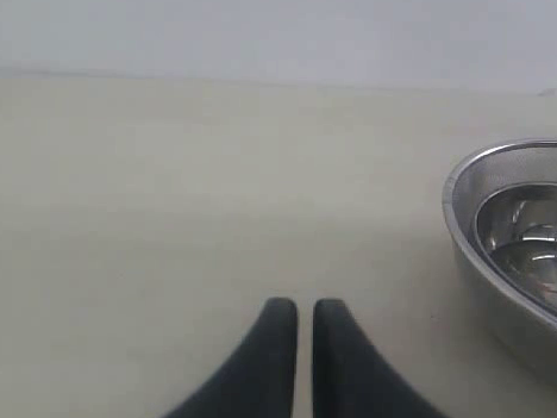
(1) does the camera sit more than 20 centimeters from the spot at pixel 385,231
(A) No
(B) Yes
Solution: B
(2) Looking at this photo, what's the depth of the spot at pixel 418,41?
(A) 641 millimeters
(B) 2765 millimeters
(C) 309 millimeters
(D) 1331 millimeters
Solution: A
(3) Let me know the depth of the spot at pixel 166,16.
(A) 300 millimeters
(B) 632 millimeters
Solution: B
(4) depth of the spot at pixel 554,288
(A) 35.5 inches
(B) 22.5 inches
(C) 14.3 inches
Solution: C
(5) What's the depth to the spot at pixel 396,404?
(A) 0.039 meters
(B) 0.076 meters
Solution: B
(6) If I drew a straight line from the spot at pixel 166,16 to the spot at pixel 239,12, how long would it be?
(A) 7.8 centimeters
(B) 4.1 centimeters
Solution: A
